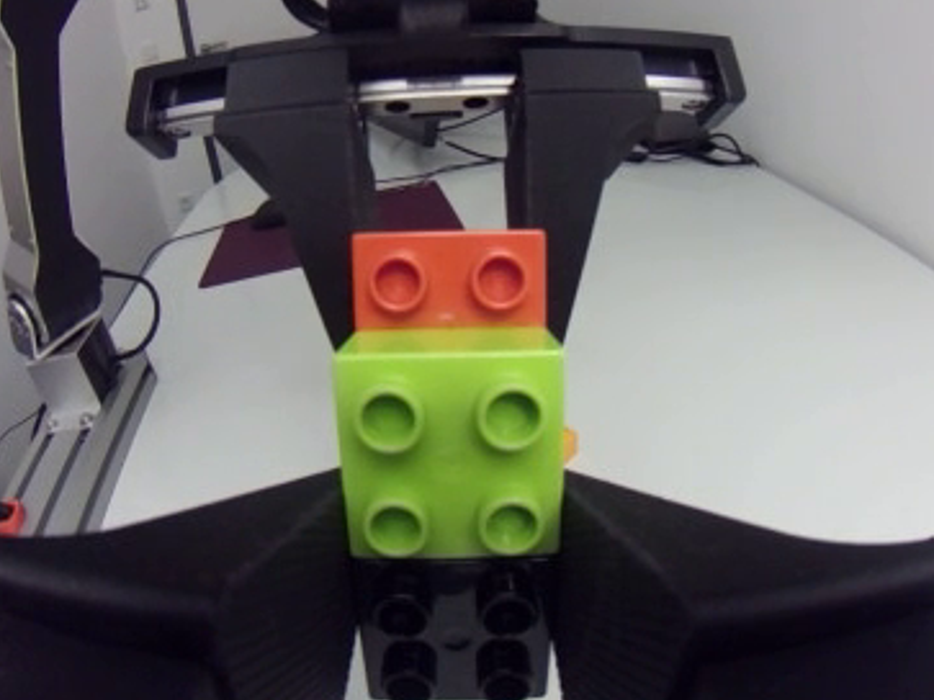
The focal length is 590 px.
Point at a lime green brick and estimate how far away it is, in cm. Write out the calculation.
Location: (448, 392)
Opposite edges: (340, 442), (559, 442)
Apparent span = 559 − 340 = 219 px
Physical span ≈ 3.2 cm
Distance = focal length × physical span ÷ apparent span = 590 × 3.2 ÷ 219 = 8.6 cm
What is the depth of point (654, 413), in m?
0.413
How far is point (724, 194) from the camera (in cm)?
79.1
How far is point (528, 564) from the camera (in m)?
0.086
